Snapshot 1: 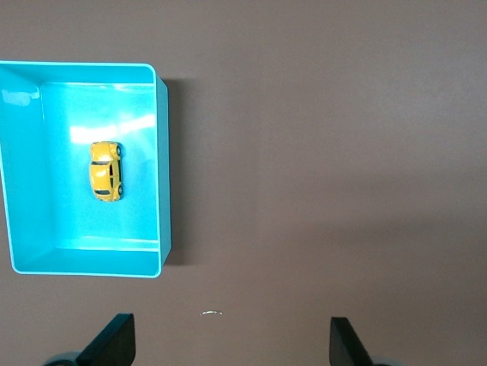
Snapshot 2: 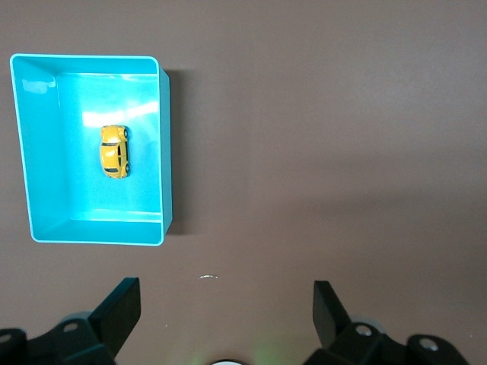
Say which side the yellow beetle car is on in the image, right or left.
left
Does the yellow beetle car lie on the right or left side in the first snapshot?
left
